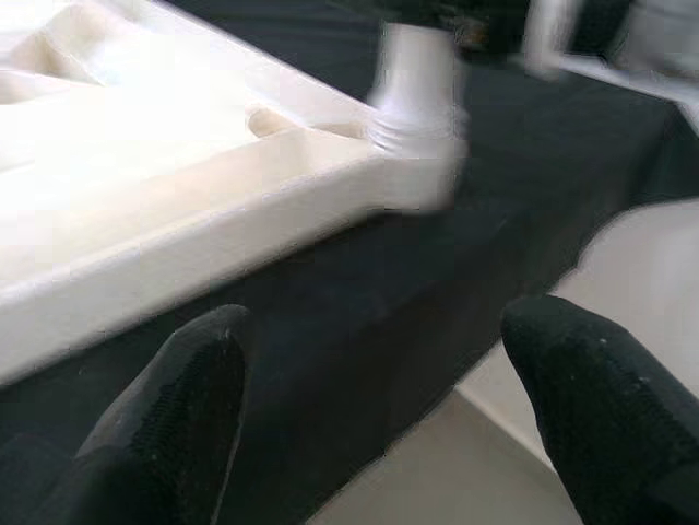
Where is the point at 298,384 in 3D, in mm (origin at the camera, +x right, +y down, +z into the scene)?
(-24, 53, 196)

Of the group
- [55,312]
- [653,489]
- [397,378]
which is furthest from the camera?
[397,378]

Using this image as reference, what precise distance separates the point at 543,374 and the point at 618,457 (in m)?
0.020

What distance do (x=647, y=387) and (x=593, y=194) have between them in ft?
1.122

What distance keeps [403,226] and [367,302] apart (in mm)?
63

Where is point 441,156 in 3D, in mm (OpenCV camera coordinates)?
(51, -61, 255)

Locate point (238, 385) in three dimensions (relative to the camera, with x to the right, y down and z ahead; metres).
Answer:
(-0.022, 0.024, 0.086)

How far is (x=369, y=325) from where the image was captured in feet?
0.724

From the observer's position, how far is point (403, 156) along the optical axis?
0.824 feet

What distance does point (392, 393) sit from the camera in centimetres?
25.3

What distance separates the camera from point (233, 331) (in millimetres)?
87

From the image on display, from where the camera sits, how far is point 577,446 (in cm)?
7.4

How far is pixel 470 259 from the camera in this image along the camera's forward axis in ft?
0.863

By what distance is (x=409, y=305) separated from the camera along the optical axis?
0.233m

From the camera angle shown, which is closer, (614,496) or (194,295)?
(614,496)

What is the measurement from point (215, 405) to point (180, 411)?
0.034ft

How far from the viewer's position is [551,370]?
81 millimetres

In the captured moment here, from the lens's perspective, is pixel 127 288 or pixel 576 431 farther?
pixel 127 288

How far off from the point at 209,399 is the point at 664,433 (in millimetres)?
67

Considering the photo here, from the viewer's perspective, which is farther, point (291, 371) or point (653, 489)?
point (291, 371)

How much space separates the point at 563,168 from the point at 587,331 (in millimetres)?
309

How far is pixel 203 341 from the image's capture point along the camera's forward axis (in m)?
0.079

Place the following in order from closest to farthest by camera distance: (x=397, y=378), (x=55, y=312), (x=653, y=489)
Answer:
(x=653, y=489) → (x=55, y=312) → (x=397, y=378)
